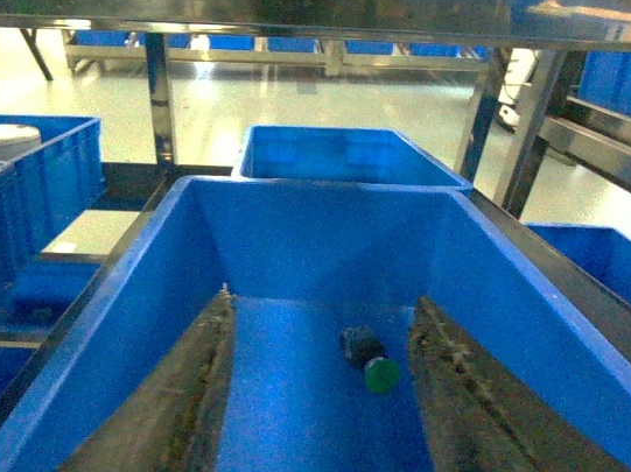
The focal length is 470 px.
1. How far is the green button at (372, 361) from the tool's pointing line, up or down, in the wrist camera image (centimeters)? Write numbers in words.
thirty-one centimetres down
2. How far away along the pointing direction is the green button at (372, 361) from the gripper fingertips (centimeters)? Write numbers in words.
twenty-five centimetres
3. To grab the green button at (372, 361), do I steer left or right?
right
